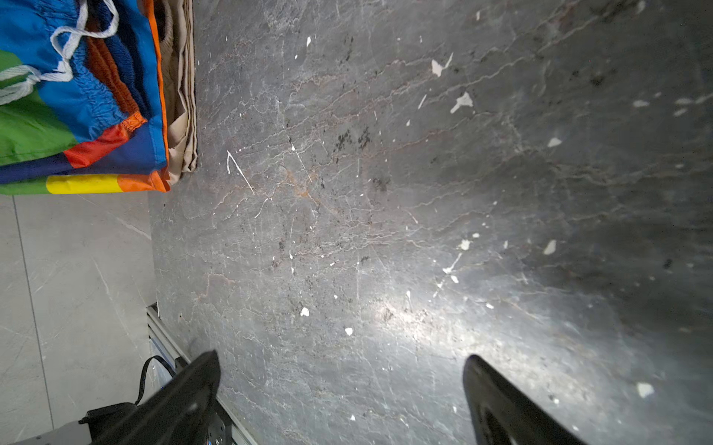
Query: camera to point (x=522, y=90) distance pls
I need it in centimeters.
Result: Roughly 11.8 cm
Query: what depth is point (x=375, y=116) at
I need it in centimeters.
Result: Roughly 16.7 cm
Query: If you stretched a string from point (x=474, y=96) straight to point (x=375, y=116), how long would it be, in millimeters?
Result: Roughly 60 mm
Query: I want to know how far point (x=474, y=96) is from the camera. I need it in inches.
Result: Roughly 5.1 in
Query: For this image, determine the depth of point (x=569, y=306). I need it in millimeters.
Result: Roughly 115 mm
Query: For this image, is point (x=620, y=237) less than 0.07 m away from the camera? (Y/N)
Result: N
